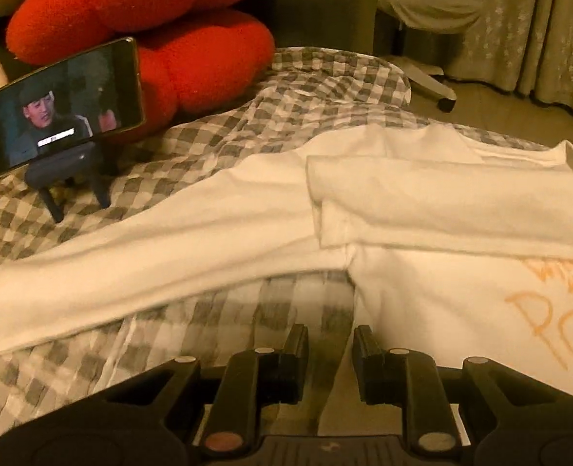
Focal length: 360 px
Comparing how far pixel column 517, row 89 and pixel column 478, row 197 are from the camera, the nearer is pixel column 478, row 197.
Seen from the camera, of pixel column 467, row 37 and pixel column 152, row 165 the further one is pixel column 467, row 37.
Measured from the camera, the closer of pixel column 371, row 370 and pixel column 151, row 355 is pixel column 371, row 370.
From the viewpoint of this photo, pixel column 521, row 337 is sixteen centimetres away.
